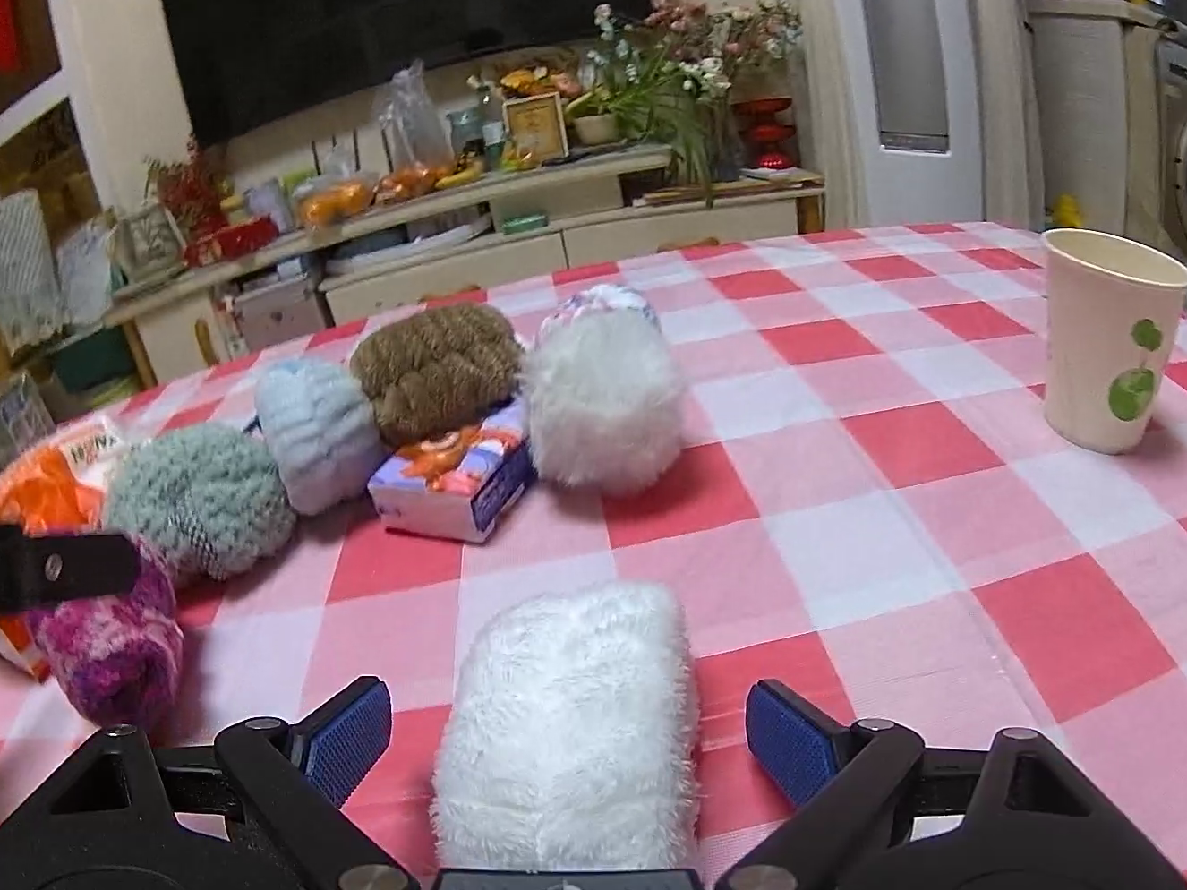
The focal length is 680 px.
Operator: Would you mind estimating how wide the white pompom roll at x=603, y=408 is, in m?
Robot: My estimate is 0.052 m.
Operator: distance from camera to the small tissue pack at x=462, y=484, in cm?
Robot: Its depth is about 22.7 cm.
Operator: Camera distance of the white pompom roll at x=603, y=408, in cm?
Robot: Roughly 21.0 cm from the viewpoint.
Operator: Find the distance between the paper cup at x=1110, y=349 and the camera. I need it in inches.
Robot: 7.1 in from the camera.
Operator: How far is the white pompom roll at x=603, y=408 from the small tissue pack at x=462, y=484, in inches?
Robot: About 2.2 in.
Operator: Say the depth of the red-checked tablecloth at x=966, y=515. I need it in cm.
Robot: Maybe 20.1 cm.
